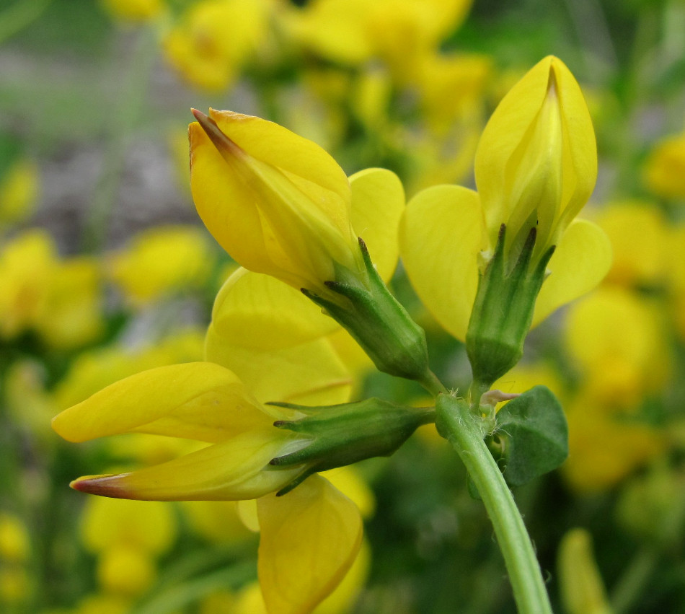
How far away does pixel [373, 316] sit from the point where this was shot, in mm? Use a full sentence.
Looking through the camera, pixel [373, 316] is about 44 mm away.
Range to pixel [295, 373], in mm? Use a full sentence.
The estimated depth of pixel [295, 373] from the camera is 48 mm.
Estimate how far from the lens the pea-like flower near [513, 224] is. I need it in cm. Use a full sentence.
From the viewpoint of this photo, the pea-like flower near [513, 224] is 4.6 cm away.
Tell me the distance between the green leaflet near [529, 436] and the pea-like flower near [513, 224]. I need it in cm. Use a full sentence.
The real-world distance between the green leaflet near [529, 436] and the pea-like flower near [513, 224] is approximately 0.8 cm.
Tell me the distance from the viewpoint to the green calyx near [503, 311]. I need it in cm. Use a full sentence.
The distance between the lens and the green calyx near [503, 311] is 4.4 cm.
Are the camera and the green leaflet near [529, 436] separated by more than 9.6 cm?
No
